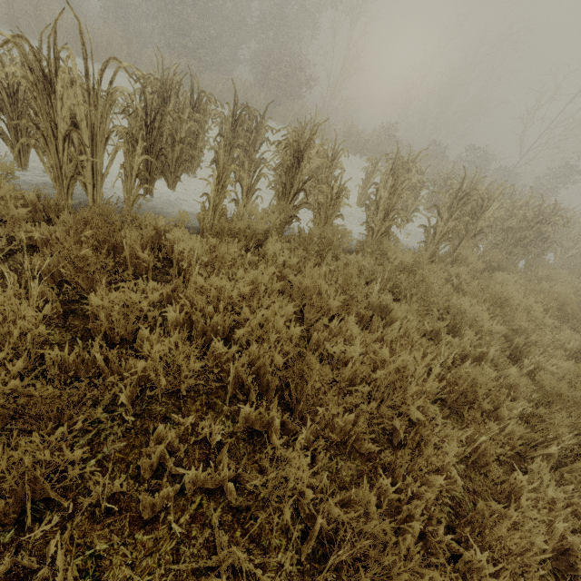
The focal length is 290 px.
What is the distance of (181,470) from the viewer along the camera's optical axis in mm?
1711

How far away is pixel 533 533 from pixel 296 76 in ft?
86.2

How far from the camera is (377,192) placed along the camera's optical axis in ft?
23.0

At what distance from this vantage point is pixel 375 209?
7.30 meters

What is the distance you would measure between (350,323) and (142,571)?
7.67ft

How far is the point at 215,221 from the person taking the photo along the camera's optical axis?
159 inches

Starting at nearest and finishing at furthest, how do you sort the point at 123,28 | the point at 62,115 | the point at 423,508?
the point at 423,508 < the point at 62,115 < the point at 123,28

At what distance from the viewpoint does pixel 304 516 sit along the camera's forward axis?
1.84m

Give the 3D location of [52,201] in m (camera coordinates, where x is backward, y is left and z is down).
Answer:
(-3.52, 2.89, -1.07)

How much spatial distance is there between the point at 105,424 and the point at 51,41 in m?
21.8

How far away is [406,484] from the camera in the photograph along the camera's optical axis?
2109mm

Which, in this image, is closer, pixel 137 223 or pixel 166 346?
pixel 166 346

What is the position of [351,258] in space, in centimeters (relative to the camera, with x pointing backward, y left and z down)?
(-473, -100, -53)

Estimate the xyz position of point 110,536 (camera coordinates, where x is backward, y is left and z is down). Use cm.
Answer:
(-151, 93, 128)

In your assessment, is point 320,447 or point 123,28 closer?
point 320,447

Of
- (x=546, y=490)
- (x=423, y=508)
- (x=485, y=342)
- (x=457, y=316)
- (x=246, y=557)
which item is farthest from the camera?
(x=457, y=316)

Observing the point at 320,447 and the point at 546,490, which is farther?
the point at 546,490

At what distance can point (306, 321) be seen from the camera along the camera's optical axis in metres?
3.38

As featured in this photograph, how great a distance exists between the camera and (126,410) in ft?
6.72

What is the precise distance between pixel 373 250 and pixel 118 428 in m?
4.38

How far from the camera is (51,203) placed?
3.50 meters

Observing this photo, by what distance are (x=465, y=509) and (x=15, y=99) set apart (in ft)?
22.6
